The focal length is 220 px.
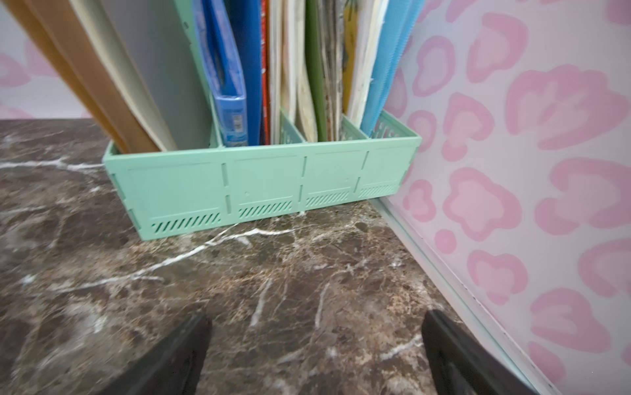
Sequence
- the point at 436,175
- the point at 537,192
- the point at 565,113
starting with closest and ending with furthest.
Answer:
the point at 565,113
the point at 537,192
the point at 436,175

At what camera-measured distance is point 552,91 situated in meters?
0.211

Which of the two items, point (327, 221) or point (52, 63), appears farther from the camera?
point (327, 221)

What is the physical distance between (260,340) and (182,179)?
0.142 meters

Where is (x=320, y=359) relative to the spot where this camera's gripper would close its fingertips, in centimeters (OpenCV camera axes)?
(0.5, 6.7, 7.7)

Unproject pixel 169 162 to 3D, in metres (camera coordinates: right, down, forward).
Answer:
(-0.117, -0.028, 0.181)

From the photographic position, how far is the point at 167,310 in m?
0.180

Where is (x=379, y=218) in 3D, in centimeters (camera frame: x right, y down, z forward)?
(9.1, 2.6, 30.0)

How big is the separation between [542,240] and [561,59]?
0.536ft

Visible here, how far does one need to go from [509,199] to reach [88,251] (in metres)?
0.437

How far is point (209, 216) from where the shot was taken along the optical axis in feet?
0.759

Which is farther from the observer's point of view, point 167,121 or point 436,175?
point 436,175

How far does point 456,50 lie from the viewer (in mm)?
281

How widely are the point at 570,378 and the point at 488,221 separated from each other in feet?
0.516

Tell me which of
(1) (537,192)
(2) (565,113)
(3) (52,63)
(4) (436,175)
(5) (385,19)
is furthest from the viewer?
(4) (436,175)

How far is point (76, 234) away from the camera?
0.214m

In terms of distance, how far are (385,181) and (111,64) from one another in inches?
11.96

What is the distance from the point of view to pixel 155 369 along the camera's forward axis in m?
0.065

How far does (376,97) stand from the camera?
29.6cm

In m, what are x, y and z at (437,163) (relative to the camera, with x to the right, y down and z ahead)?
(0.182, -0.047, 0.322)

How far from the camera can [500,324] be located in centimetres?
27.3

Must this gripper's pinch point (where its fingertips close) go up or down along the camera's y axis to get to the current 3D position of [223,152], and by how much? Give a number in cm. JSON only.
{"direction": "up", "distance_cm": 8.8}

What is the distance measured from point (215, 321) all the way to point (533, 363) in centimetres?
33.1

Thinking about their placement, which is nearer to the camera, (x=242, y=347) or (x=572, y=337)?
(x=242, y=347)

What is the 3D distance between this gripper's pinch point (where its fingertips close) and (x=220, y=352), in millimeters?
114

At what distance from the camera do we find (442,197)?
324 mm

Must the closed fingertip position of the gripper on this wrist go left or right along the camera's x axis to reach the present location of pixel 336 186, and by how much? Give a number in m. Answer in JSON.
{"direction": "right", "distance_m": 0.029}
